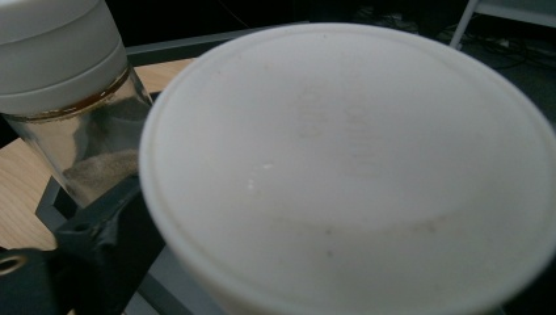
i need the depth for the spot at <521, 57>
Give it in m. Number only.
1.65

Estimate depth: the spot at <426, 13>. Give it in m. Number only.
1.76

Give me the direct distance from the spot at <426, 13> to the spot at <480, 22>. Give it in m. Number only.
0.32

